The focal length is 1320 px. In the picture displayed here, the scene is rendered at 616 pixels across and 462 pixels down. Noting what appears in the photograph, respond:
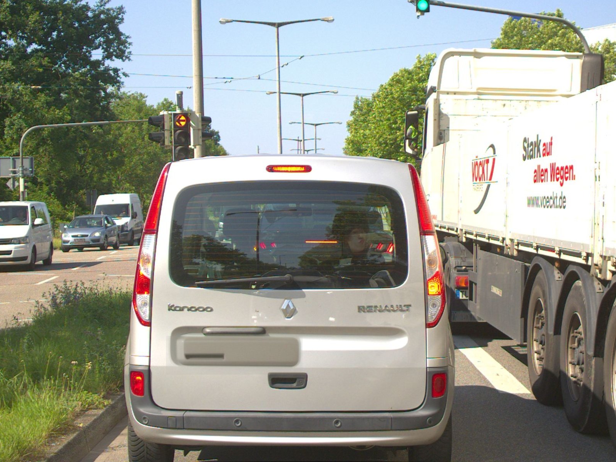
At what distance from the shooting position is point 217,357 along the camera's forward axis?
687 centimetres

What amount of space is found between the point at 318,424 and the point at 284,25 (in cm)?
5543

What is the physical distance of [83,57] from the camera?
2925 inches

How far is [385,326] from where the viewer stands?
263 inches

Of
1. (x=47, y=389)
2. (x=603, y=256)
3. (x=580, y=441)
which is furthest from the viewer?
(x=47, y=389)

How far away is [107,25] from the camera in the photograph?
75.5 meters

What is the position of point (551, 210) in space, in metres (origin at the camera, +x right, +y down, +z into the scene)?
(1.79, -0.15, 9.71)

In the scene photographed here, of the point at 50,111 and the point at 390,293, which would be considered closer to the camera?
the point at 390,293

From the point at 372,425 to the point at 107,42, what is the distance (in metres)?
72.7

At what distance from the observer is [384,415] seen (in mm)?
6671

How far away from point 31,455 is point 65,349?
445 centimetres

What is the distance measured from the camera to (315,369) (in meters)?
6.70

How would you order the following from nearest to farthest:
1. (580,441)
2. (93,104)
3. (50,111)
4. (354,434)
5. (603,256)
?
(354,434)
(603,256)
(580,441)
(50,111)
(93,104)

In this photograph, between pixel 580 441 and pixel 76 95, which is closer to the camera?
pixel 580 441

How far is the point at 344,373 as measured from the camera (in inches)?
263

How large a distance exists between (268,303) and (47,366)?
11.8ft

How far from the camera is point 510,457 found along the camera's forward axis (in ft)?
26.4

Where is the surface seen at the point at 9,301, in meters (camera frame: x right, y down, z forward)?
(-5.31, 1.25, 23.48)

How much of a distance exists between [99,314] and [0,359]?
3351mm

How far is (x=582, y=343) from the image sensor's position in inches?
352

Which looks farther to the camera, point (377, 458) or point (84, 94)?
point (84, 94)

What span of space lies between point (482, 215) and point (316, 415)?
7.34 metres

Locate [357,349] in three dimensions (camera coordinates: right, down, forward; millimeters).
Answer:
(249, 596, 6677)
